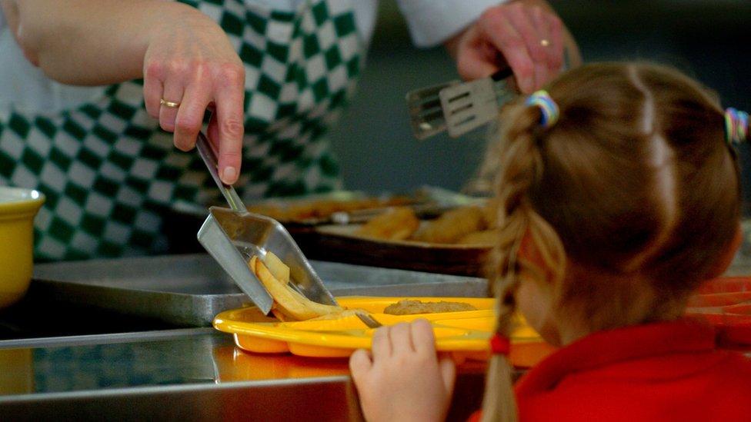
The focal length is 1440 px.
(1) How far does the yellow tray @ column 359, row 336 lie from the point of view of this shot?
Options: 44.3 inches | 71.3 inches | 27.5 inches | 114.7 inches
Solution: 44.3 inches
